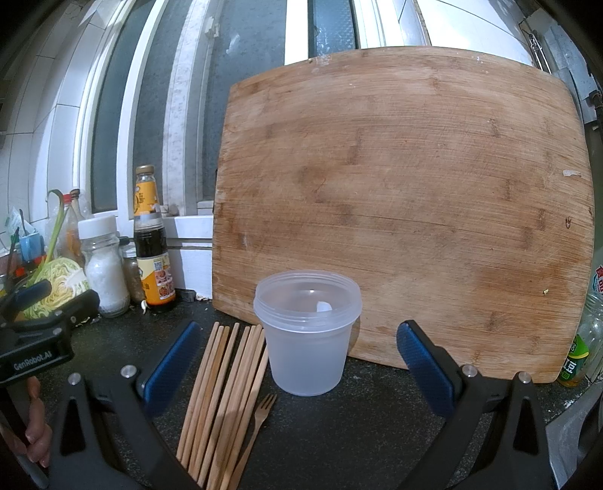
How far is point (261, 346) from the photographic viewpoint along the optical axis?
261 millimetres

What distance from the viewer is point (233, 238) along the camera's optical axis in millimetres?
318

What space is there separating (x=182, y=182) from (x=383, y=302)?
37.9 centimetres

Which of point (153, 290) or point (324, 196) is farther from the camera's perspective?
point (153, 290)

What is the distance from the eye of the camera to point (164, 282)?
12.92 inches

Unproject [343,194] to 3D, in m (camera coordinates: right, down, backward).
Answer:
(0.045, -0.063, -0.236)

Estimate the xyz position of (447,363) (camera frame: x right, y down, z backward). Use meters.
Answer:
(0.054, 0.040, -0.066)

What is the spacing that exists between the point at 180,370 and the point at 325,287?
181mm

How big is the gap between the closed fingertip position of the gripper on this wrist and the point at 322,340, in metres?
0.055

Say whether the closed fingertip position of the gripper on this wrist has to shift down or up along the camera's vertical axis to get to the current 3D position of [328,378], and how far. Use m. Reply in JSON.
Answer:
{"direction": "down", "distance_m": 0.081}

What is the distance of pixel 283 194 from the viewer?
27.2cm

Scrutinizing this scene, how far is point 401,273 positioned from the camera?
213mm

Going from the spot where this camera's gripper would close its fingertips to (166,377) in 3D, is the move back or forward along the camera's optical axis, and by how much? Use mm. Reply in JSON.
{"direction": "back", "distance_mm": 63}

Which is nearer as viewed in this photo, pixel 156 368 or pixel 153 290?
pixel 156 368

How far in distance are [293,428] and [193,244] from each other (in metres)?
0.336

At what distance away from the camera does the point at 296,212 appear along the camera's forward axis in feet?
0.869

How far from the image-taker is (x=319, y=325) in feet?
0.537

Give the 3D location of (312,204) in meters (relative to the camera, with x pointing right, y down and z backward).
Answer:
(0.013, -0.056, -0.254)

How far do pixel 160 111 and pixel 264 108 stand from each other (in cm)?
25.0

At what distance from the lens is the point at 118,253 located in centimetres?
30.9

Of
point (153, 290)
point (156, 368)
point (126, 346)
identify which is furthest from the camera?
point (153, 290)

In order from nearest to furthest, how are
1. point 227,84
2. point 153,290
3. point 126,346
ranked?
point 126,346 → point 153,290 → point 227,84

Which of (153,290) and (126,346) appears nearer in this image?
(126,346)

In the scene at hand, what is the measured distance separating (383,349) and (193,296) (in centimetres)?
32.4

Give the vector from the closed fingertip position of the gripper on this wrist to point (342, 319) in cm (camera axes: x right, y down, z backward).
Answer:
(3.0, 1.3, -4.0)

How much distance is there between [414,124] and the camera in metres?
0.189
